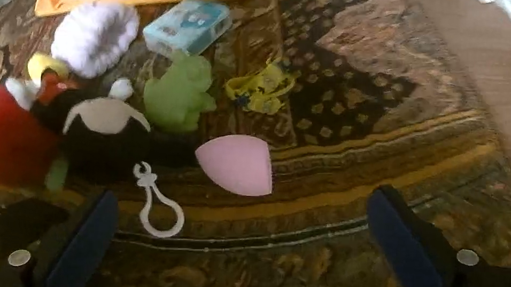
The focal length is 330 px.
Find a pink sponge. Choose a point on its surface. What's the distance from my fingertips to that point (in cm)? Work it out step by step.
Where the fingertips would meet: pixel (245, 185), depth ≈ 12.9 cm
Pink sponge: pixel (235, 163), depth ≈ 19.8 cm
Forward = object depth − fingertip depth = 19.8 − 12.9 = 6.9 cm
Right of the fingertips ≈ -0.5 cm
Down from the fingertips ≈ 0.5 cm
Straight-line distance = √(forward² + right² + down²) = √(6.9² + (-0.5)² + 0.5²) = 6.9 cm
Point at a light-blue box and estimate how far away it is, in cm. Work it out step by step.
Position in the image: (187, 24)
Edge pixels: (155, 52), (223, 3)
Span in the image = √((223 − 155)² + (52 − 3)²) = 84 px
True span ≈ 8.0 cm
Depth = focal length × true span / span in the image = 330 × 8.0 / 84 = 31.4 cm
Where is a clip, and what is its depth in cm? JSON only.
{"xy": [158, 206], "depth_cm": 20.6}
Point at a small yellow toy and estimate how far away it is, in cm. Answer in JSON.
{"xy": [262, 91], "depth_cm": 23.5}
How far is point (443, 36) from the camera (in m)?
0.317
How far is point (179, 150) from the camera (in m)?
0.217
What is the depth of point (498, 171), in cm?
20.3
